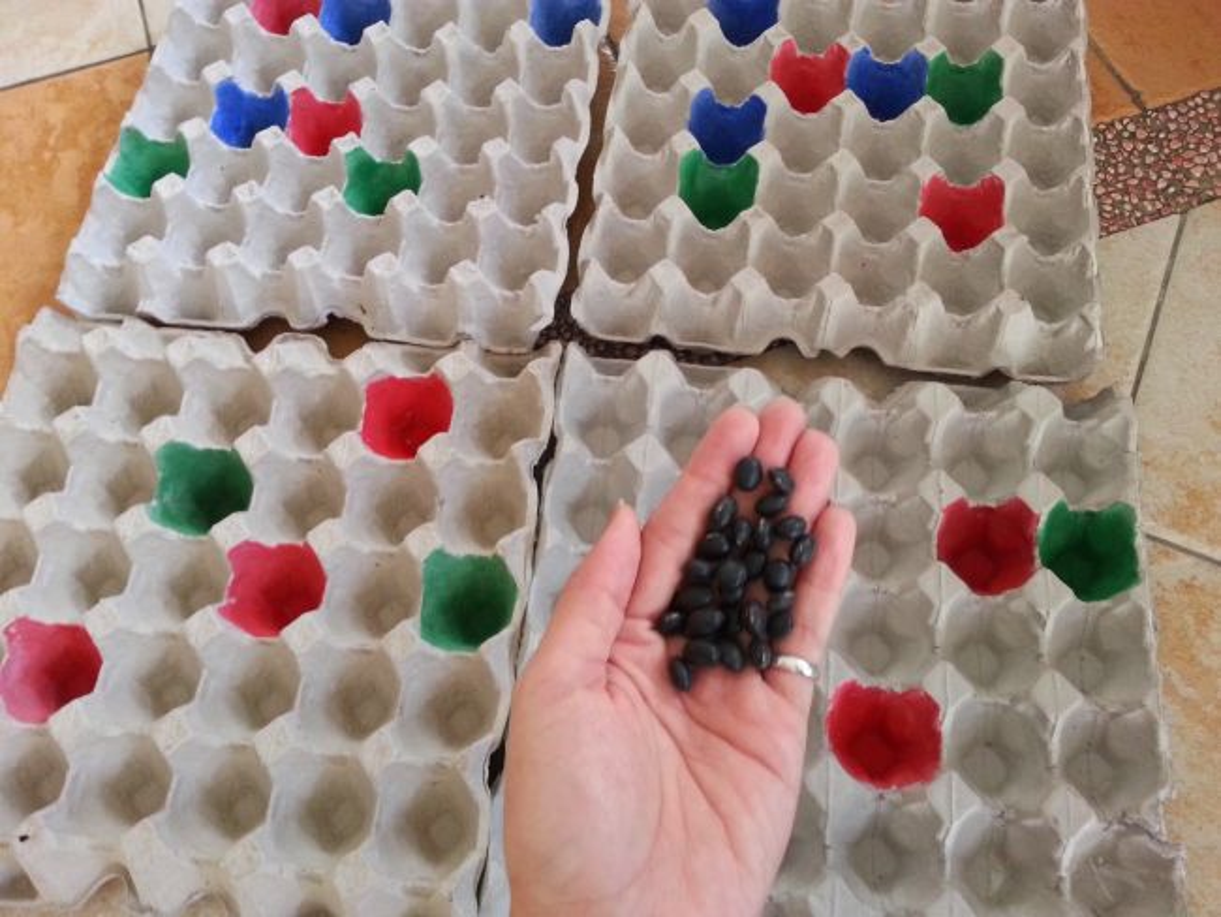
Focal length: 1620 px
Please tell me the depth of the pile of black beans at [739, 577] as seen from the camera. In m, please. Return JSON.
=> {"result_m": 0.535}
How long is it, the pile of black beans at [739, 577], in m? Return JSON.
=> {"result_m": 0.080}
